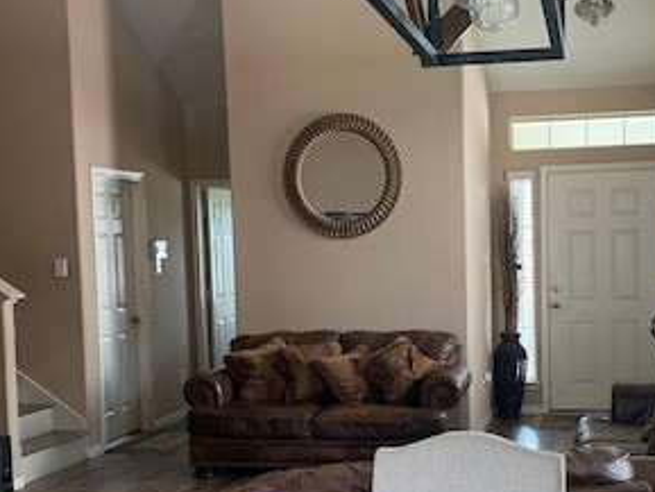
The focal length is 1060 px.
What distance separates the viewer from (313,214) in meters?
7.16

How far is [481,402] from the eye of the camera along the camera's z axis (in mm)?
7739

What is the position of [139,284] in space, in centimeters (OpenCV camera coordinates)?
(-145, 31, 827)

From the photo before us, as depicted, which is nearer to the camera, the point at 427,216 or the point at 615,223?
the point at 427,216

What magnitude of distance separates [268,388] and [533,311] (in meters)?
2.85

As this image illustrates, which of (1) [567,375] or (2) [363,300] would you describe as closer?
(2) [363,300]

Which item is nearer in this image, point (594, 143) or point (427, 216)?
point (427, 216)

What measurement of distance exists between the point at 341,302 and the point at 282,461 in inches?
49.5

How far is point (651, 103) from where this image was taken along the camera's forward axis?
8.37 m

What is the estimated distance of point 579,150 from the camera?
335 inches

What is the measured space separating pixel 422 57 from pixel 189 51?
679 centimetres

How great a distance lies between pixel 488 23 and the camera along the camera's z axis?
178 cm

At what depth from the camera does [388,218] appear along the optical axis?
7079 millimetres

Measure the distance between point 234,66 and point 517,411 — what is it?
11.1ft

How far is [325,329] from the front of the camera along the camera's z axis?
7181mm

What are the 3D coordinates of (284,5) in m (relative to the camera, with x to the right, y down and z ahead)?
(-0.28, -1.59, 7.25)

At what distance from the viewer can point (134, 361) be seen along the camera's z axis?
26.9 feet

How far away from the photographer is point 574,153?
8521mm

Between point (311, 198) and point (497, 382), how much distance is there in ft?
7.40

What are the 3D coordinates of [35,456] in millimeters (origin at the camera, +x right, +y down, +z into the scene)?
(-1825, 1322, 6636)

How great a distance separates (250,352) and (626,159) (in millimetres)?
3579
